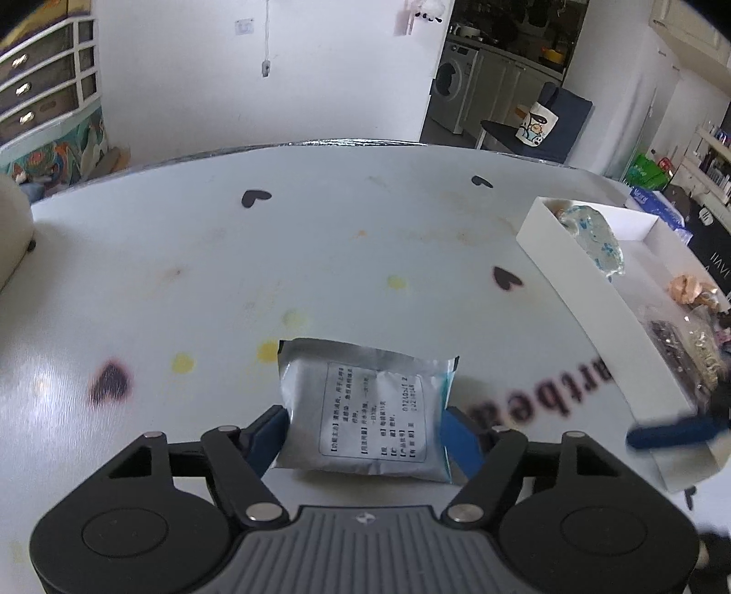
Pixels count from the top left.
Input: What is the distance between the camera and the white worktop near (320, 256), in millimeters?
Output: That's 243 millimeters.
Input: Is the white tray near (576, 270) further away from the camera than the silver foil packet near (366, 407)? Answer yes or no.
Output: Yes.
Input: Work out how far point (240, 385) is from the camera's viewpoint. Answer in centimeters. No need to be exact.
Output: Estimated at 17 centimeters.
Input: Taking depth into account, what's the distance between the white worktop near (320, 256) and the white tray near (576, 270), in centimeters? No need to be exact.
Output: About 20 centimeters.
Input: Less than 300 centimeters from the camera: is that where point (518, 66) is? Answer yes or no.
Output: Yes.
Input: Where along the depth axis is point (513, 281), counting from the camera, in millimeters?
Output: Around 261 millimeters.
